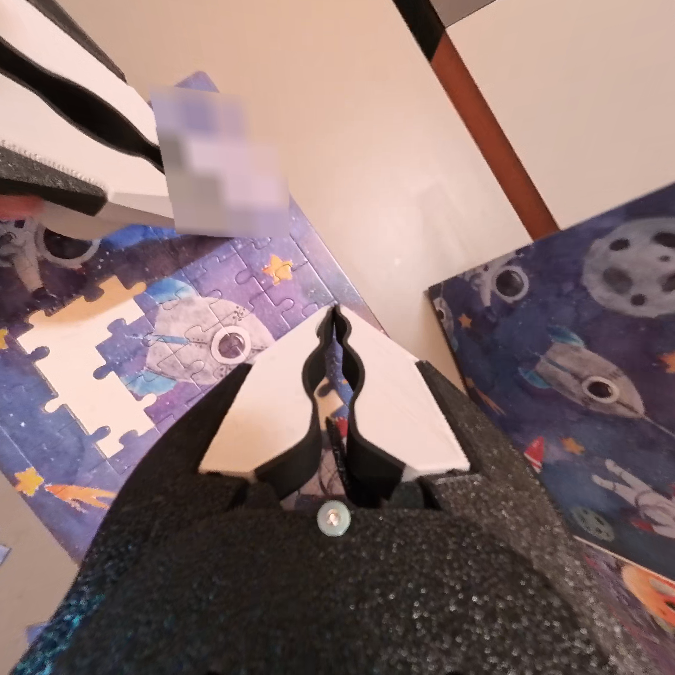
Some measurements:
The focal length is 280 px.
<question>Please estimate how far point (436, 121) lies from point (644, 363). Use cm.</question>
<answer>17.0</answer>
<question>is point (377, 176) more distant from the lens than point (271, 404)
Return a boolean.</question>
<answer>true</answer>
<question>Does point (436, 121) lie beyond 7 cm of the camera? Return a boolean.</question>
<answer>true</answer>
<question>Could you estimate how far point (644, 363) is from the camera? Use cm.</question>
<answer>9.8</answer>
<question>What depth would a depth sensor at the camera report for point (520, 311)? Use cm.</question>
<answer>12.8</answer>
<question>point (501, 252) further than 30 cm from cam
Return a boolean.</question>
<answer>false</answer>
